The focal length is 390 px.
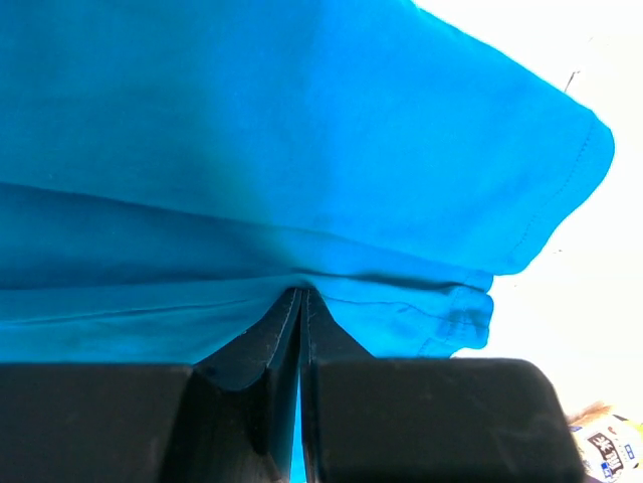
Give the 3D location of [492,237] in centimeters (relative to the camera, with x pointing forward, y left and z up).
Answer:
(16.6, -7.4, 0.4)

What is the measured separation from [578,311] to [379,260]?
0.215 meters

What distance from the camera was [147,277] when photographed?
12.5 cm

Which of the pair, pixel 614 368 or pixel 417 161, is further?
pixel 614 368

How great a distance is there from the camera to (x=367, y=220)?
0.142 metres

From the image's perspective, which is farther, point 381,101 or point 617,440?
point 617,440

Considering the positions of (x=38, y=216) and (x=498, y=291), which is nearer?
(x=38, y=216)

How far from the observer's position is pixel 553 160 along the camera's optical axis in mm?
152

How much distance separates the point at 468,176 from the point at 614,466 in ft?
1.297

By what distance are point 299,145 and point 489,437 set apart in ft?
0.338

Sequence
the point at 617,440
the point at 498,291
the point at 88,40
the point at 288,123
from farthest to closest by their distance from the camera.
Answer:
the point at 617,440
the point at 498,291
the point at 288,123
the point at 88,40

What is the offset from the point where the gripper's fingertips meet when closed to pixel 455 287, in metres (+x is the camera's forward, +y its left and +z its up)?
(0.027, -0.068, -0.001)

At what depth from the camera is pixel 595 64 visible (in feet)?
0.517

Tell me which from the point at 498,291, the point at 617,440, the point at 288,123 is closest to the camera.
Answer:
the point at 288,123

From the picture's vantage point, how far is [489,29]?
0.416ft

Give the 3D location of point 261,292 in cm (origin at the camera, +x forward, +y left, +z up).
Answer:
(14.3, 2.0, -1.6)

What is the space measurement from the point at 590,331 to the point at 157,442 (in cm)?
37.7

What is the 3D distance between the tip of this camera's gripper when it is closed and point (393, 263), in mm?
40

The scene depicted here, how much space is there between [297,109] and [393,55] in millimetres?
32

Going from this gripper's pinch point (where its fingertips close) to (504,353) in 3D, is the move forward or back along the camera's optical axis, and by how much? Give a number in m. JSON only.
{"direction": "forward", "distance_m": 0.114}

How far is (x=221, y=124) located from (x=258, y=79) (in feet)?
0.053

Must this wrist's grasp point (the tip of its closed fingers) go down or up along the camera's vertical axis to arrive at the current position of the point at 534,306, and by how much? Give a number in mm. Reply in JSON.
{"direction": "down", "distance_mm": 20}

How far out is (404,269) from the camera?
6.52 inches

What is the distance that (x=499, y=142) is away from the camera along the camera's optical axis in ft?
0.459

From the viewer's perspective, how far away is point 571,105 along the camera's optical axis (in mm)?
145

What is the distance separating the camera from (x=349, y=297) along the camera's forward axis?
6.24 inches

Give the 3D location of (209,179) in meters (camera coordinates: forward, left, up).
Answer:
(0.117, 0.032, 0.020)
